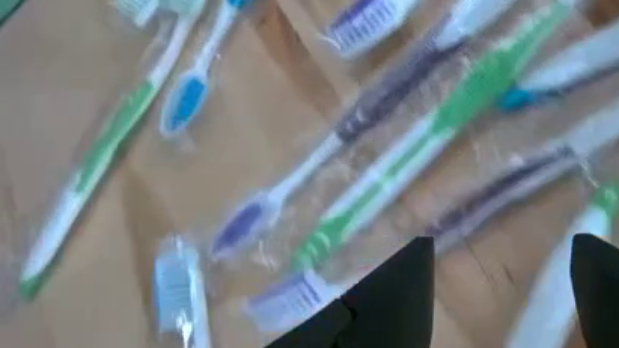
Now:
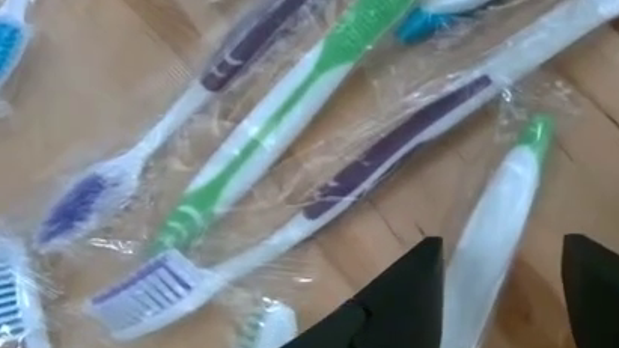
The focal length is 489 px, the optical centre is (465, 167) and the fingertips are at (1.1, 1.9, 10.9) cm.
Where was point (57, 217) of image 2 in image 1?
[225, 234]
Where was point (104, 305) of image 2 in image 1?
[257, 306]
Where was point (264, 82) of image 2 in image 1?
[387, 138]
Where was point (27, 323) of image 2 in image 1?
[196, 314]
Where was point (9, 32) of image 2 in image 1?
[197, 86]
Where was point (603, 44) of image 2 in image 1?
out of view
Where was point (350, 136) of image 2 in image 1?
[452, 189]
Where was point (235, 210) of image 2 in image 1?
[357, 240]
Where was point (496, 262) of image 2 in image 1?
[567, 304]
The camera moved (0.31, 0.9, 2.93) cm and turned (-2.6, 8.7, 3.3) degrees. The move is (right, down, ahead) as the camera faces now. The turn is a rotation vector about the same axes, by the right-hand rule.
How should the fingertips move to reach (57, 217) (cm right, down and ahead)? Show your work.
Match in image 1: (225, 234)
Lens distortion: small
Corrected for the turn = (225, 234) rotated by (2.6, -8.7, -3.3) degrees = (131, 234)
Shift in x = 131 − 57 = 74 px
Pixels from centre = 131 − 465 = -334 px
Depth = (focal length × move right − pixels from centre × move ahead) ÷ shift = (489 × 0.31 − (-334) × 2.93) ÷ 74 = (151.59 − (-978.62)) ÷ 74 = 1130.21 ÷ 74 = 15.3 cm
Right of the camera ≈ -13.0 cm
Down from the camera ≈ 1.6 cm
Offset = (right, down, depth) − fingertips = (-13.0, 1.6, 15.3) − (1.1, 1.9, 10.9) = (-14.1, -0.3, 4.4) cm
Between the fingers? no
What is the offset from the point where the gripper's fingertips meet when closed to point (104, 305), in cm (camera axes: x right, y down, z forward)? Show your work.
Match in image 1: (257, 306)
Lens distortion: small
Corrected for the turn = (257, 306) rotated by (2.6, -8.7, -3.3) degrees = (175, 307)
Shift in x = 175 − 104 = 71 px
Pixels from centre = 175 − 465 = -290 px
Depth = (focal length × move right − pixels from centre × move ahead) ÷ shift = (489 × 0.31 − (-290) × 2.93) ÷ 71 = (151.59 − (-849.7)) ÷ 71 = 1001.29 ÷ 71 = 14.1 cm
Right of the camera ≈ -10.6 cm
Down from the camera ≈ 4.0 cm
Offset = (right, down, depth) − fingertips = (-10.6, 4.0, 14.1) − (1.1, 1.9, 10.9) = (-11.7, 2.1, 3.2) cm
Between the fingers? no
